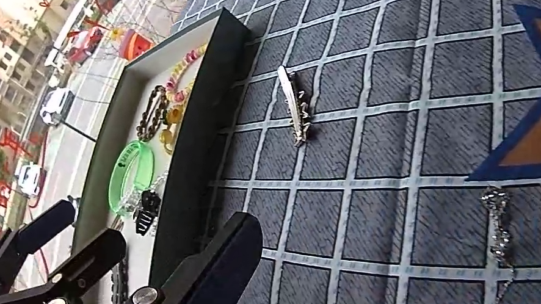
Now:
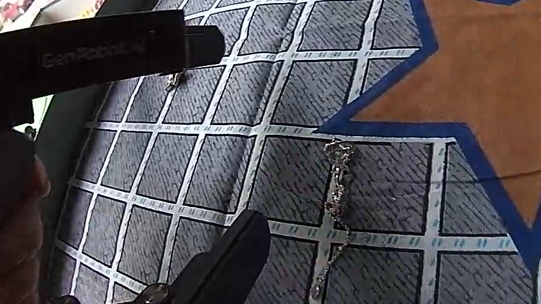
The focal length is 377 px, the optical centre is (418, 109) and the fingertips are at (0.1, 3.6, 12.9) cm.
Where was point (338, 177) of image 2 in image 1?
[497, 221]
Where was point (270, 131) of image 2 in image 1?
[421, 183]
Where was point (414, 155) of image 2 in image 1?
out of view
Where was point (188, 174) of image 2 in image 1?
[341, 229]
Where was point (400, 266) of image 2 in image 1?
out of view
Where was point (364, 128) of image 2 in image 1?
[513, 172]
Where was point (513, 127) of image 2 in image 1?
out of view
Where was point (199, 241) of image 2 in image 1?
[365, 291]
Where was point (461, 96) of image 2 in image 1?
out of view
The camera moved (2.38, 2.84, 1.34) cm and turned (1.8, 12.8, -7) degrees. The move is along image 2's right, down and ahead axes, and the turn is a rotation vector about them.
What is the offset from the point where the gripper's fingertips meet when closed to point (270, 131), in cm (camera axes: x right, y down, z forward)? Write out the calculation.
Match in image 1: (421, 183)
Lens distortion: small
With the camera's turn undone = (421, 183) rotated by (-1.8, -12.8, 7) degrees = (325, 192)
Parallax in y = 192 − 131 = 61 px
Pixels from centre = 192 − 109 = 83 px
Depth = (focal length × move down − pixels from centre × move ahead) ÷ parallax = (377 × 2.84 − 83 × 1.34) ÷ 61 = (1070.68 − 111.22) ÷ 61 = 959.46 ÷ 61 = 15.7 cm
Right of the camera ≈ -6.5 cm
Down from the camera ≈ 1.0 cm
From the fingertips = (right, down, depth) − fingertips = (-6.5, 1.0, 15.7) − (0.1, 3.6, 12.9) = (-6.6, -2.6, 2.8) cm
Would the fingertips close on that exact spot? no
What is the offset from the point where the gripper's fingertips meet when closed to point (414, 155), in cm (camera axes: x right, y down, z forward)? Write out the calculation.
Match in image 1: out of view, so can't triangulate
Depth by eye ≈ 14.5 cm
Right of the camera = (x − centre x) × depth ÷ focal length = (414 − 418) × 14.5 ÷ 377 = -0.2 cm
Down from the camera = (y − centre y) × depth ÷ focal length = (155 − 109) × 14.5 ÷ 377 = 1.8 cm
From the fingertips = (right, down, depth) − fingertips = (-0.2, 1.8, 14.5) − (0.1, 3.6, 12.9) = (-0.3, -1.8, 1.6) cm
Would the fingertips close on that exact spot? no
